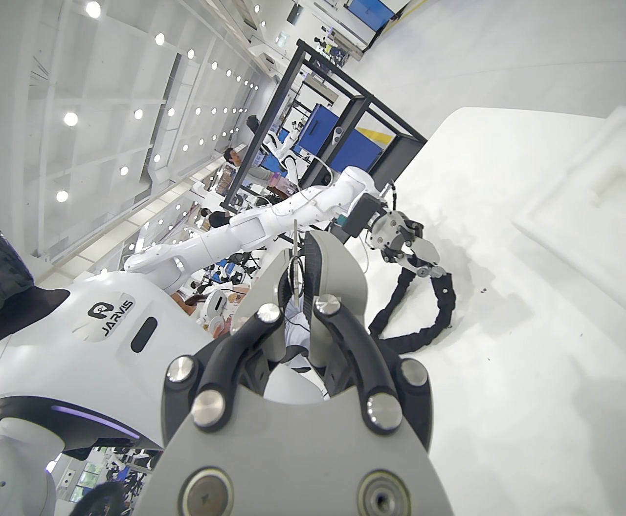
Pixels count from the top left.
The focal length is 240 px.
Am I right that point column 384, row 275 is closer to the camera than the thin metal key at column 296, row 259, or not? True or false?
false
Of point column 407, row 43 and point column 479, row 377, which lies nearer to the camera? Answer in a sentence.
That would be point column 479, row 377.
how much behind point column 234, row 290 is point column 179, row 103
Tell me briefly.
Estimated 136.3 inches.
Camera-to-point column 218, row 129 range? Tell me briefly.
229.2 inches.
